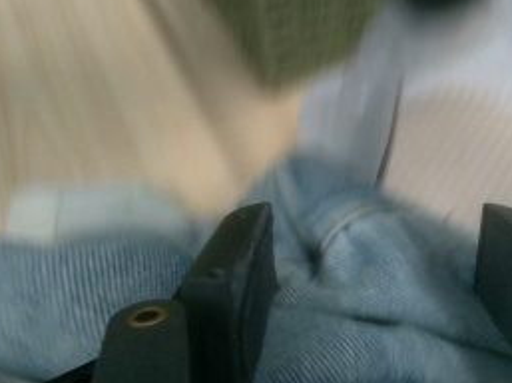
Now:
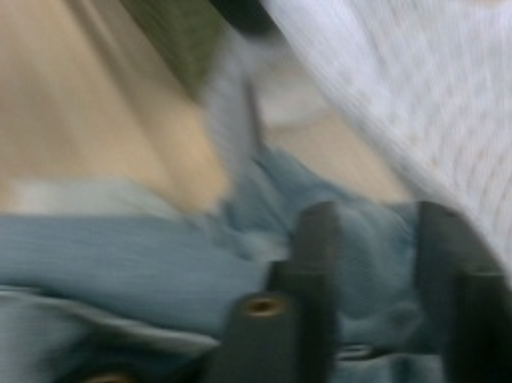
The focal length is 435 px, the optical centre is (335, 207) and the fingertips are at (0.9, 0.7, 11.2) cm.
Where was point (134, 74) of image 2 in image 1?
[203, 62]
